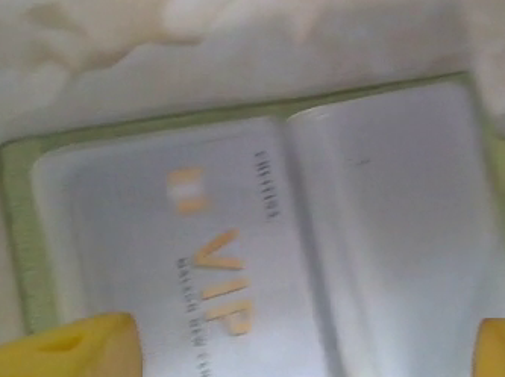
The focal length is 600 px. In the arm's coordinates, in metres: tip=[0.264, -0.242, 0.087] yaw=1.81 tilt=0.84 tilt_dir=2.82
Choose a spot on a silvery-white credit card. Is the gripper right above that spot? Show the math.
Silvery-white credit card: pixel (179, 223)
Going straight down, the gripper lands at: (172, 316)
Error right in the image ≈ 0.002 m
Error up in the image ≈ 0.023 m
Image right, in the arm's axes = (cos(yaw), sin(yaw)) = (cos(1.81), sin(1.81)) = (-0.237, 0.972)
Image up, in the arm's axes = (-sin(yaw), cos(yaw)) = (-0.972, -0.237)
Move = error right × image right + error up × image up = 0.002 × (-0.237, 0.972) + 0.023 × (-0.972, -0.237) = (-0.023, -0.004) m
Goal = tip + move = (0.264, -0.242) + (-0.023, -0.004) = (0.241, -0.246) m
Distance to move = √((-0.023)² + (-0.004)²) = 0.023 m
Lined up (within 0.02 m)? 0.023 ≥ 0.02, so no
